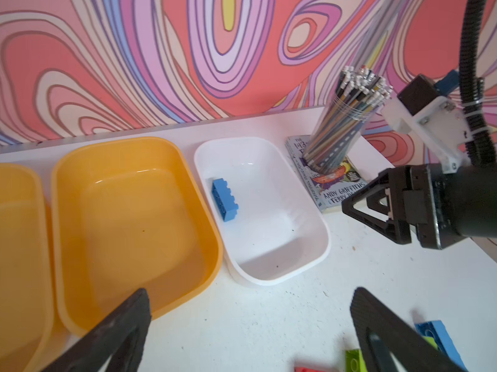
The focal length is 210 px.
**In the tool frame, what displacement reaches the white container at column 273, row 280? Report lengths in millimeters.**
right: 29 mm, then down: 124 mm, then forward: 115 mm

